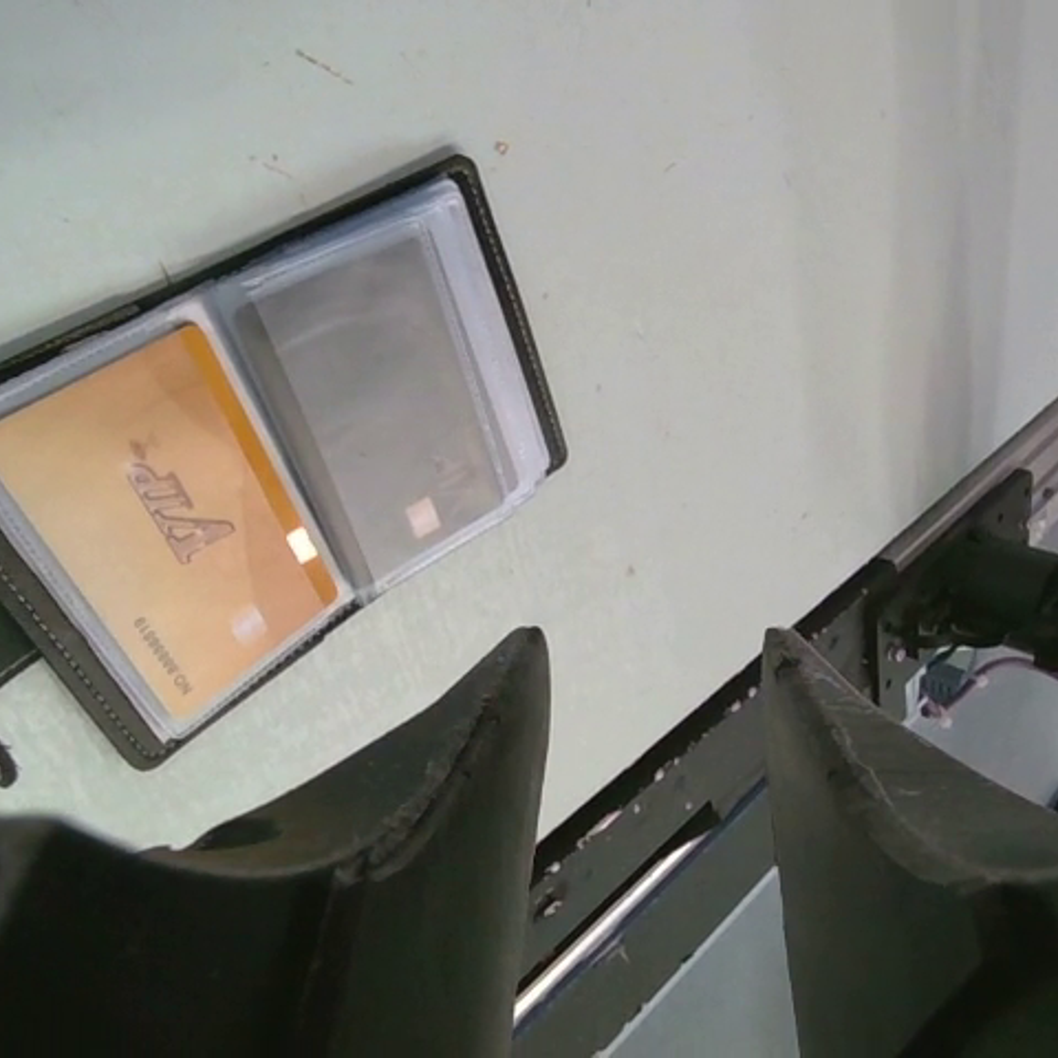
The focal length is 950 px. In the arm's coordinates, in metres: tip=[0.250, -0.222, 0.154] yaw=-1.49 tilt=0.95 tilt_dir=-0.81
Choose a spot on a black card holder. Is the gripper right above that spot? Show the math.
Black card holder: pixel (5, 627)
Spot straight below the gripper: (246, 480)
Error right in the picture ≈ -0.056 m
Error up in the picture ≈ -0.023 m
Picture right, in the arm's axes = (cos(yaw), sin(yaw)) = (cos(-1.49), sin(-1.49)) = (0.081, -0.997)
Picture up, in the arm's axes = (-sin(yaw), cos(yaw)) = (0.997, 0.081)
Move = error right * picture right + error up * picture up = -0.056 * (0.081, -0.997) + (-0.023) * (0.997, 0.081) = (-0.027, 0.054) m
Target = tip + move = (0.250, -0.222) + (-0.027, 0.054) = (0.223, -0.168) m
Length of the move = sqrt((-0.027)^2 + 0.054^2) = 0.060 m
Lined up (within 0.02 m)? 0.060 >= 0.02, so no
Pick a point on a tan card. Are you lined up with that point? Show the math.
Tan card: pixel (128, 461)
Spot straight below the gripper: (246, 480)
Error right in the picture ≈ -0.026 m
Error up in the picture ≈ 0.011 m
Picture right, in the arm's axes = (cos(yaw), sin(yaw)) = (cos(-1.49), sin(-1.49)) = (0.081, -0.997)
Picture up, in the arm's axes = (-sin(yaw), cos(yaw)) = (0.997, 0.081)
Move = error right * picture right + error up * picture up = -0.026 * (0.081, -0.997) + 0.011 * (0.997, 0.081) = (0.009, 0.027) m
Target = tip + move = (0.250, -0.222) + (0.009, 0.027) = (0.259, -0.195) m
Length of the move = sqrt(0.009^2 + 0.027^2) = 0.028 m
Lined up (within 0.02 m)? 0.028 >= 0.02, so no
